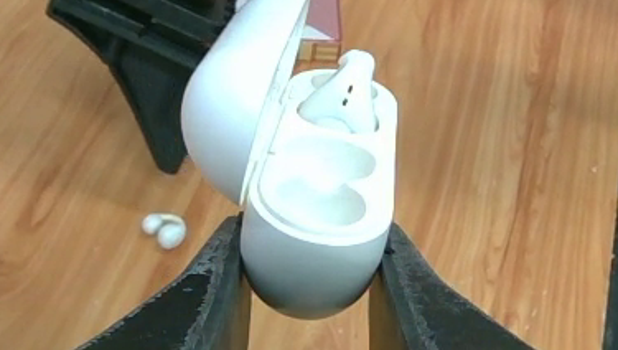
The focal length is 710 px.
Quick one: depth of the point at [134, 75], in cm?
around 39.3cm
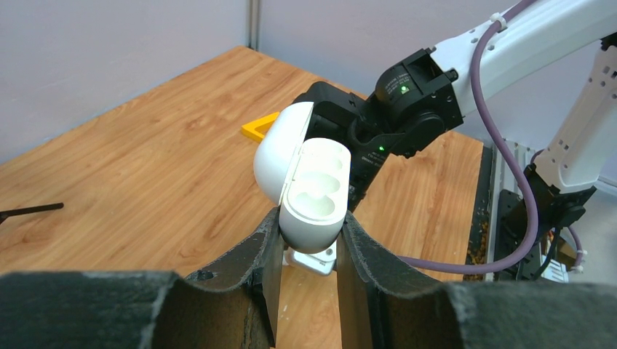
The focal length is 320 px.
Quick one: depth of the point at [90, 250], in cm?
around 41.3cm
